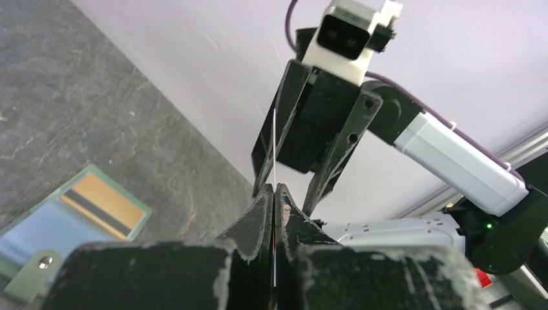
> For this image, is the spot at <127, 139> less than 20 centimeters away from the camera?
nope
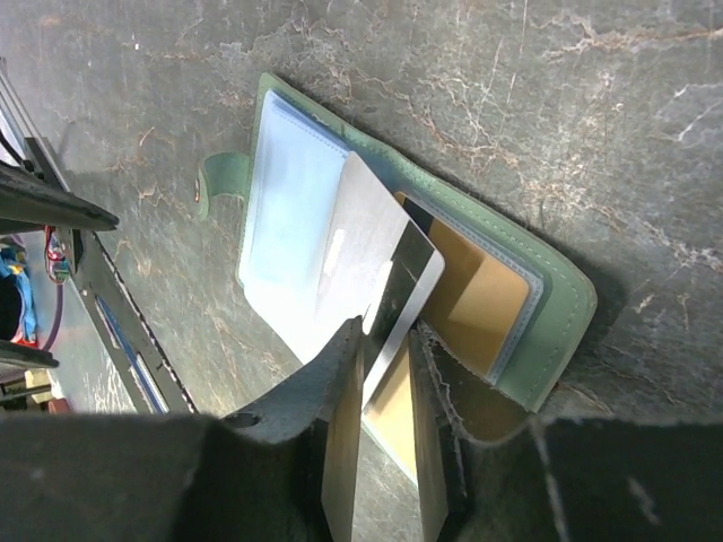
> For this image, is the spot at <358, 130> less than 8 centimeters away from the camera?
nope
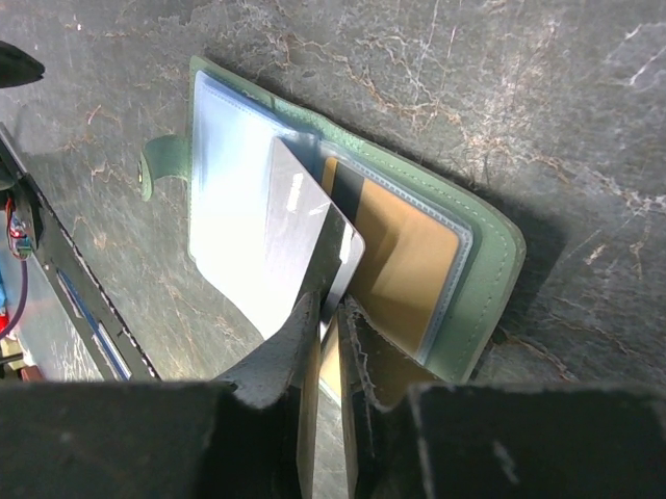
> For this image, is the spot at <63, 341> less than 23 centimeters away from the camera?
nope
